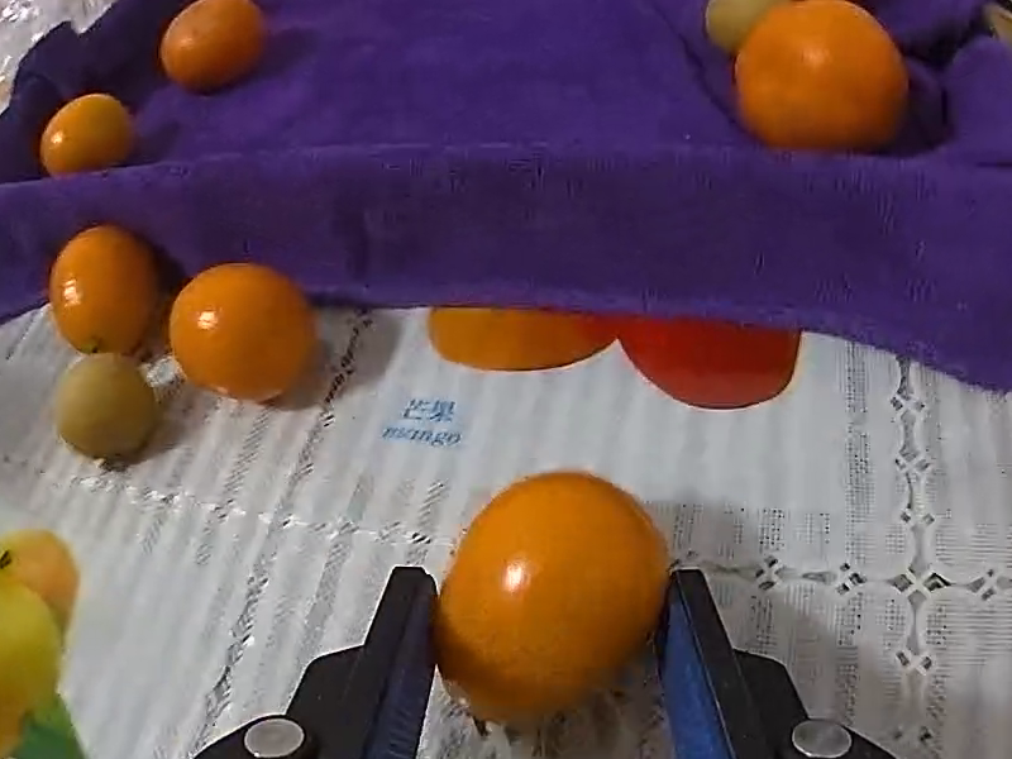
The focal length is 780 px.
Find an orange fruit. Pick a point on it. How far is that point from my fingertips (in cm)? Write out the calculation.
Where the fingertips would meet: at (553, 608), depth: about 12.9 cm
Orange fruit: at (552, 588), depth: about 10.2 cm
Ahead = object depth - fingertip depth = 10.2 - 12.9 = -2.7 cm
Right of the fingertips: about 0.0 cm
Down from the fingertips: about -1.0 cm
Total distance = sqrt(ahead^2 + right^2 + down^2) = sqrt((-2.7)^2 + 0.0^2 + (-1.0)^2) = 2.9 cm
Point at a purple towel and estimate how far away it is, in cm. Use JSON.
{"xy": [531, 163], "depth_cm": 14.8}
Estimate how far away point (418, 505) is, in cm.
15.0
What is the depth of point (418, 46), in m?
0.252
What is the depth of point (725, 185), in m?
0.141
